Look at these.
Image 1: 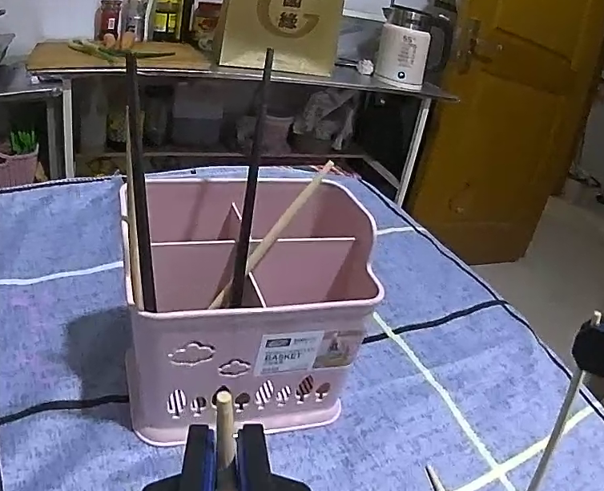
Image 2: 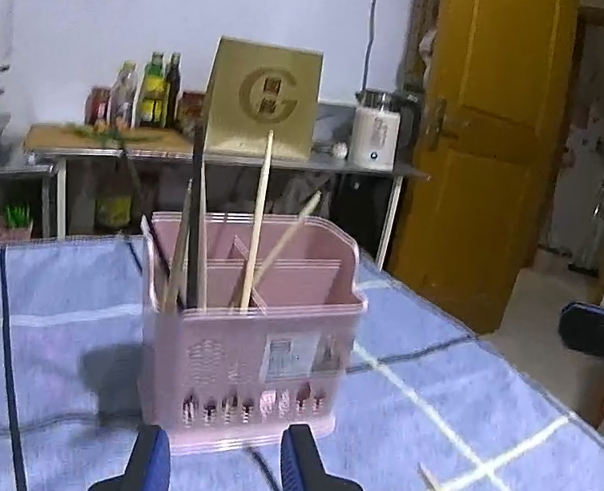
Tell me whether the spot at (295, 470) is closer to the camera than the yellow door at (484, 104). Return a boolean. True
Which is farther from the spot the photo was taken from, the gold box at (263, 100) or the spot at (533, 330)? The spot at (533, 330).
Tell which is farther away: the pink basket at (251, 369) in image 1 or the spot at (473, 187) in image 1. The spot at (473, 187) in image 1.
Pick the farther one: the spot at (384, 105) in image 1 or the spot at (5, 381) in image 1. The spot at (384, 105) in image 1.
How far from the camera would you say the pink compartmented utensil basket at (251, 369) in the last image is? Approx. 0.32 meters.
